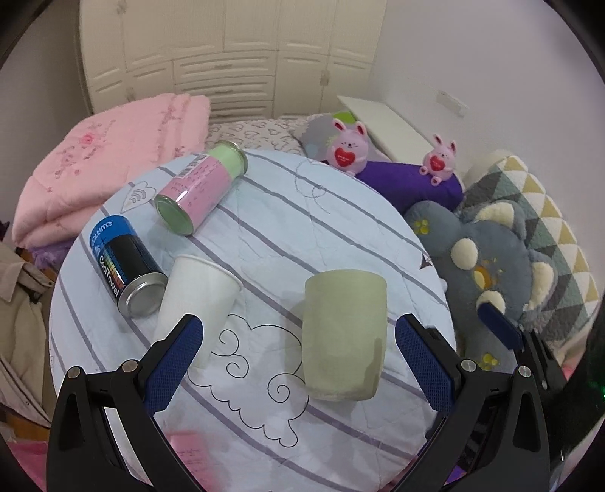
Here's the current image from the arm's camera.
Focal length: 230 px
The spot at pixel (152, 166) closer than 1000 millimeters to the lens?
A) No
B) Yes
B) Yes
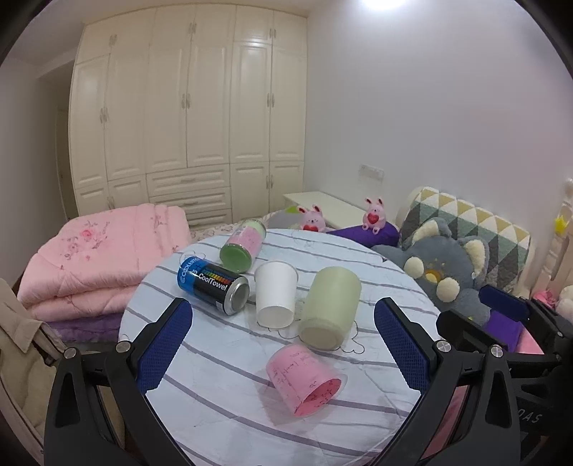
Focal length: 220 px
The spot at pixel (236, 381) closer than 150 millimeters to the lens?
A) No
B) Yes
A) No
